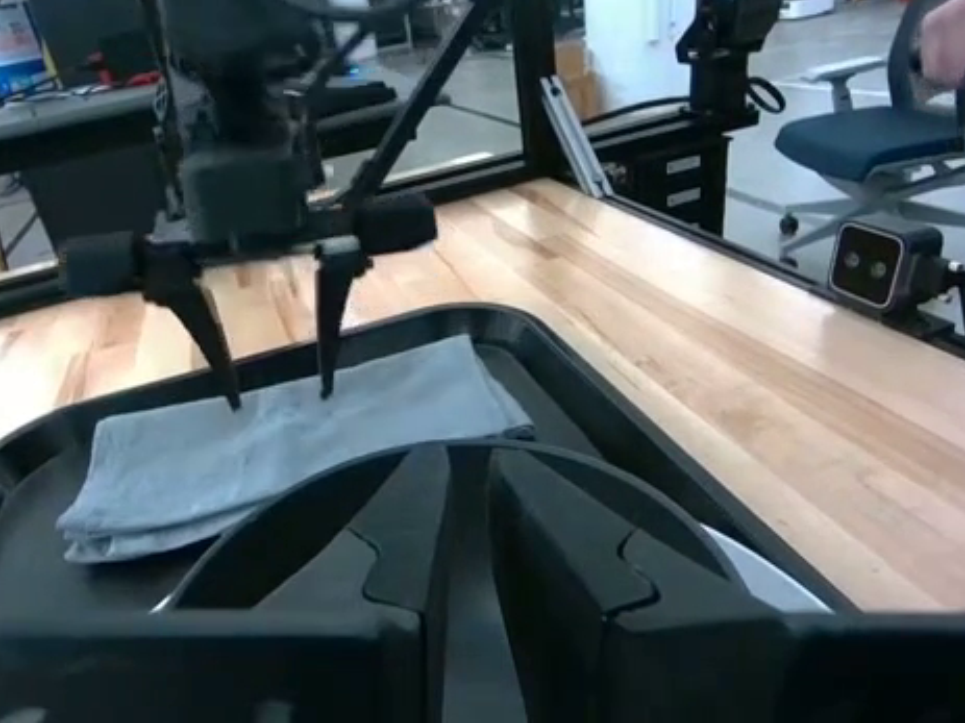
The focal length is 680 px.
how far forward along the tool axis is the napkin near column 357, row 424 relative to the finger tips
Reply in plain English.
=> That'd be 23.6 centimeters.
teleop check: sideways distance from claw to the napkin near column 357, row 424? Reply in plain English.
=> From here, 3.8 centimeters left.
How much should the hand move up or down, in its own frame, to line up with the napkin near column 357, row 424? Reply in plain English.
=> It's 10.6 centimeters down.
